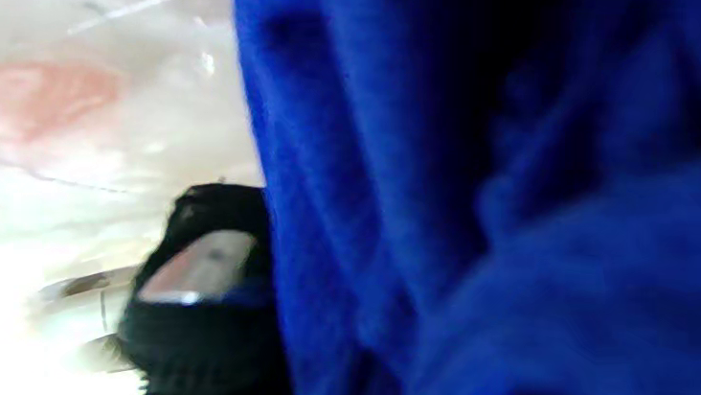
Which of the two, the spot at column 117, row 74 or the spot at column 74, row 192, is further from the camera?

the spot at column 74, row 192

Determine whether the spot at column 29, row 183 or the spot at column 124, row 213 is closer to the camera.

the spot at column 29, row 183

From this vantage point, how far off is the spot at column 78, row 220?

around 138 mm

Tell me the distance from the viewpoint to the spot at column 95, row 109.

around 95 mm

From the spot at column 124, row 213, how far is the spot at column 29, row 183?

around 28 mm

